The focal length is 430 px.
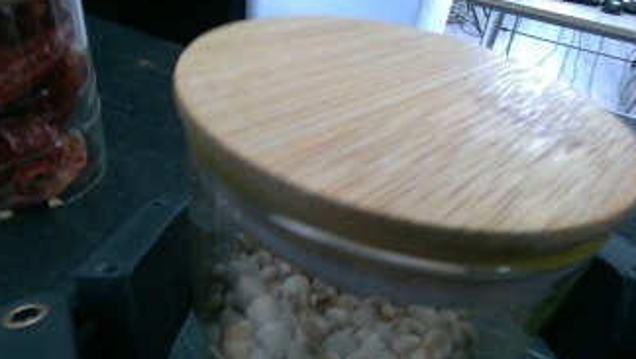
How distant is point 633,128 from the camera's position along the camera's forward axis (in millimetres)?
1596

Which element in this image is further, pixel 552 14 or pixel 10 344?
pixel 552 14

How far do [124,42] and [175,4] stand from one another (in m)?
1.52

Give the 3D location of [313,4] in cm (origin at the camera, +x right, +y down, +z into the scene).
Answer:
(-2.0, -68.5, 169.2)

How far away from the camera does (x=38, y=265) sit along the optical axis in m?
0.12

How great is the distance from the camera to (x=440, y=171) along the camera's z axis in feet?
0.15

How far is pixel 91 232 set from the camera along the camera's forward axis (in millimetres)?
138

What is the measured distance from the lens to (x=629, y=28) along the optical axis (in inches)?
45.17

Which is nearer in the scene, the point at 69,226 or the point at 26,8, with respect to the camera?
the point at 26,8

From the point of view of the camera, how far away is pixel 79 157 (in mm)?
149

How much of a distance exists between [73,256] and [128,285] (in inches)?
3.21

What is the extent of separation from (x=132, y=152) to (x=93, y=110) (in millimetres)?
28

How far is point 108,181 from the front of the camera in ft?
0.52

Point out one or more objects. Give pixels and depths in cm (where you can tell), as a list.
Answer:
- clear glass jar (370, 348)
- round bamboo lid (409, 124): 5.2 cm

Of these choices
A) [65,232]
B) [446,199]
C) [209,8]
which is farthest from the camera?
[209,8]

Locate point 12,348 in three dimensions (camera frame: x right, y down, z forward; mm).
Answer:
(-39, 22, 53)

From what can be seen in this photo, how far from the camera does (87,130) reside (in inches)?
5.90

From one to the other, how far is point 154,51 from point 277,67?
234 mm
